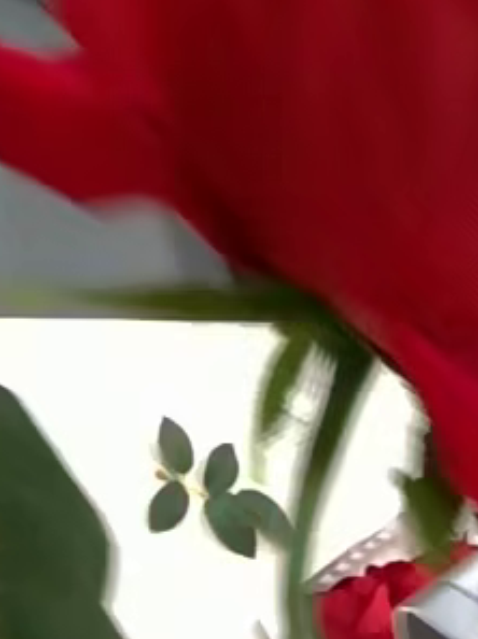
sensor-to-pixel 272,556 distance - 27.4 inches
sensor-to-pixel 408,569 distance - 26.9 inches
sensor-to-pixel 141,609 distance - 23.3 inches
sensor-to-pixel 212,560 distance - 25.9 inches
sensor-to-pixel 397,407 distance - 37.8 inches
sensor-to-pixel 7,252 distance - 72.8 inches
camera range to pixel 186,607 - 24.4 inches
